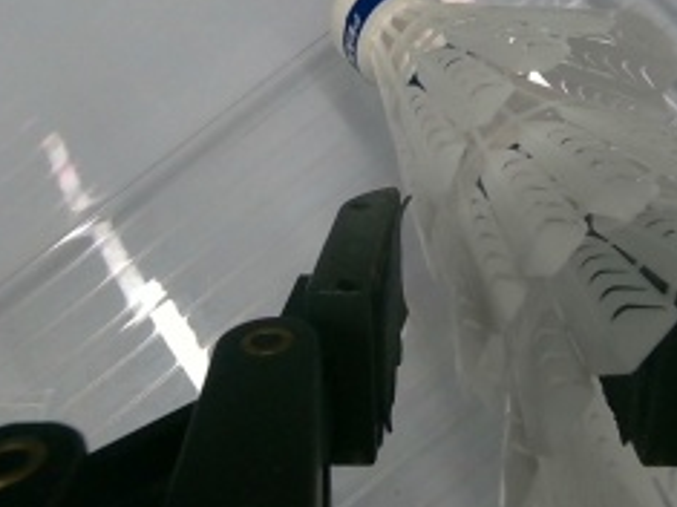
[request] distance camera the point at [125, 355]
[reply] About 175 millimeters.
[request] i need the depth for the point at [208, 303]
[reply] About 171 millimeters.
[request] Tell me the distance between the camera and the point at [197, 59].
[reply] About 190 millimeters.
